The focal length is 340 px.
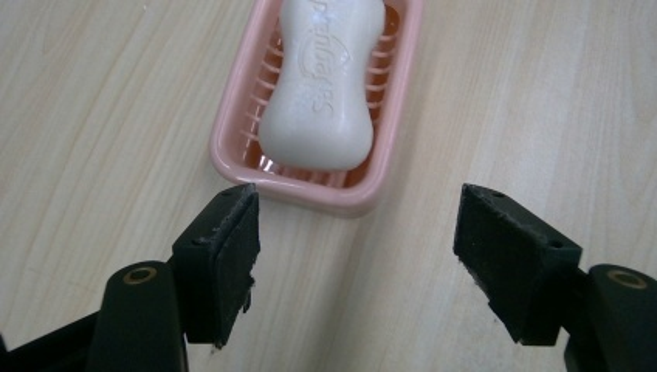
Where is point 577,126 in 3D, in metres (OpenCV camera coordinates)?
(0.131, -0.032, 0.176)

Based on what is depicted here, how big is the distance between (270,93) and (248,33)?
0.103 ft

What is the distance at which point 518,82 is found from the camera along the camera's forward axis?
0.183 meters

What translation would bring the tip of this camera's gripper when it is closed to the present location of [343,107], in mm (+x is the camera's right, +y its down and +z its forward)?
(-4, -40, 28)

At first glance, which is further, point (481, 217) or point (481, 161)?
point (481, 161)

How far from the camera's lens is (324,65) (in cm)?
14.4

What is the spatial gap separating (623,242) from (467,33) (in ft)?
0.443

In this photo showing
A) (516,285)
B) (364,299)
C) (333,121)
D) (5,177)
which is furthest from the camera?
(5,177)

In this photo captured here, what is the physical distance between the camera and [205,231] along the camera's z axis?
7.3cm

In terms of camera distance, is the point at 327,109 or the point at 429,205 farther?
the point at 429,205

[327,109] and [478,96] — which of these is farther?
[478,96]

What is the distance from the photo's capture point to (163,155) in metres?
0.194

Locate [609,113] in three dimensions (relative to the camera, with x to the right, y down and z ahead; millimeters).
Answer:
(148, -38, 175)

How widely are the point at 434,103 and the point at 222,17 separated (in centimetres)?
14.0

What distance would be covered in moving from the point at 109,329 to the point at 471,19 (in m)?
0.218

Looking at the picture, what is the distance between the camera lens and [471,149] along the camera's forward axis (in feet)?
0.586

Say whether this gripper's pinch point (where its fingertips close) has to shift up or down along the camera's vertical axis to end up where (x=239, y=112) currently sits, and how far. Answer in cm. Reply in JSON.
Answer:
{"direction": "up", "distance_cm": 4.4}

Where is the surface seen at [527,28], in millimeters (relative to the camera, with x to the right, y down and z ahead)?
(112, -89, 188)

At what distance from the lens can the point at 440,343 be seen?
16.2 centimetres

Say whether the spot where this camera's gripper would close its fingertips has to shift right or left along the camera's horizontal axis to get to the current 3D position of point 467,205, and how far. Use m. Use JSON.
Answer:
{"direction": "right", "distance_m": 0.029}

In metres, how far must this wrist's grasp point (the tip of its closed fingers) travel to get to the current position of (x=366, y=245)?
0.065

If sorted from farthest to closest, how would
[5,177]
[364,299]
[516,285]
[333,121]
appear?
[5,177]
[364,299]
[333,121]
[516,285]

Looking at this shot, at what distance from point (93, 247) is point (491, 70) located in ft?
0.797

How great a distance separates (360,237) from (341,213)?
16mm

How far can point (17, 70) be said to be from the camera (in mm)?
215

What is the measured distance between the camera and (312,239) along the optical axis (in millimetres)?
177

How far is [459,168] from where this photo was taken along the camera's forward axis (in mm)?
177
